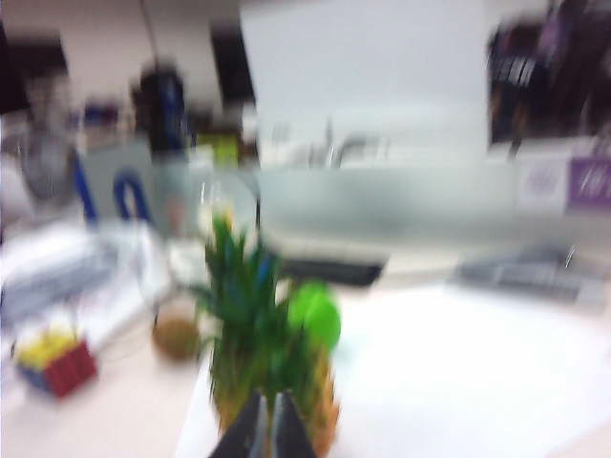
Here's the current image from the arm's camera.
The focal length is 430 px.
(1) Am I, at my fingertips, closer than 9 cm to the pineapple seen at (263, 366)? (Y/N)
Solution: N
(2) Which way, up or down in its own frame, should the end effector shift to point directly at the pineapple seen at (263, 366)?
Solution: down
